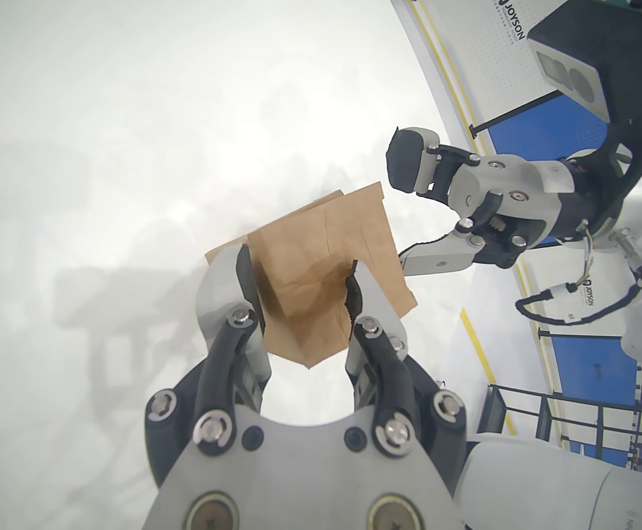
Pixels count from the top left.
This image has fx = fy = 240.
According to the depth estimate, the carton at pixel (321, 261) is 5 inches from the camera.
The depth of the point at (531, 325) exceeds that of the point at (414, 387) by 114 inches.
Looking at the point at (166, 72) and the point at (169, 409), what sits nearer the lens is the point at (169, 409).
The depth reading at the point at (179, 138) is 7 inches.
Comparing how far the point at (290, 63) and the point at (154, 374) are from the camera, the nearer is the point at (154, 374).
